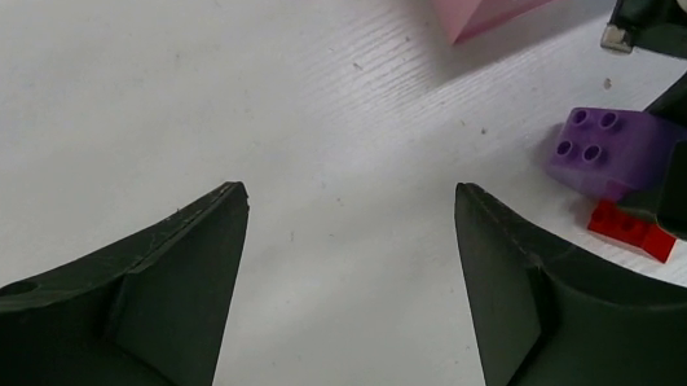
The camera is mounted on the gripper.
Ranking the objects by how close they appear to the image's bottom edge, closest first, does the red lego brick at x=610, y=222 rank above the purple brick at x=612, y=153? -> yes
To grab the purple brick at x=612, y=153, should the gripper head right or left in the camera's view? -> right
